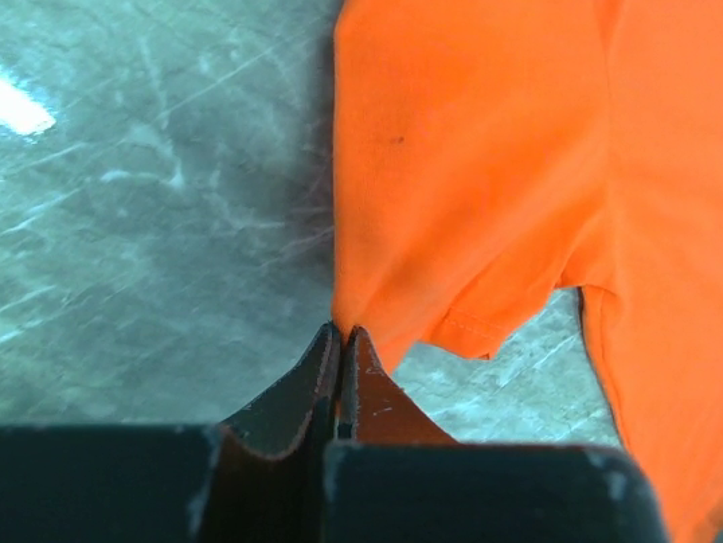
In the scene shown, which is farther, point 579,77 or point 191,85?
point 579,77

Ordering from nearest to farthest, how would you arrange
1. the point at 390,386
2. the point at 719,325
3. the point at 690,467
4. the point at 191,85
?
the point at 390,386
the point at 191,85
the point at 719,325
the point at 690,467

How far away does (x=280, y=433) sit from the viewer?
75mm

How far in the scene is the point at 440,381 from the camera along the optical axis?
257 mm

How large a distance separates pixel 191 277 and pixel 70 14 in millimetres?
87

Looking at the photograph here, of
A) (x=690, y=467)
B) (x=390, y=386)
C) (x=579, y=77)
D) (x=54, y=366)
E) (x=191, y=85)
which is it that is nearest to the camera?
(x=390, y=386)

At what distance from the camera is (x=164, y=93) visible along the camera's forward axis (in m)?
0.160

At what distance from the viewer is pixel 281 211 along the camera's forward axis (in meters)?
0.190

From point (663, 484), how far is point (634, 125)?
0.950 feet

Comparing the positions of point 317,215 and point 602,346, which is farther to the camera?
point 602,346

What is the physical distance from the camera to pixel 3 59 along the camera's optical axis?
0.142 metres

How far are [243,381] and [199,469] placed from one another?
18.7cm

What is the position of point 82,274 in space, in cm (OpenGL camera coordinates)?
(-9.2, -0.1, -17.3)

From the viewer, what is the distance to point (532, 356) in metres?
0.276

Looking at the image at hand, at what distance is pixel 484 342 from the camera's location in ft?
0.799

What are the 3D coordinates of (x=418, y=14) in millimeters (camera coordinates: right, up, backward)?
(19, 87, -177)

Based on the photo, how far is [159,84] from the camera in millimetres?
159

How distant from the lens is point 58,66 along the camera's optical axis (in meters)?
0.147

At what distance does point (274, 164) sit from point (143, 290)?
6.3 centimetres

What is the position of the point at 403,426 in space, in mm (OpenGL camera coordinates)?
(6, -24, -80)

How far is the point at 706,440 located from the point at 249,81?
0.410m

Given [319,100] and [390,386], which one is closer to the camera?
[390,386]

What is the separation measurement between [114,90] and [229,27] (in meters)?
0.039
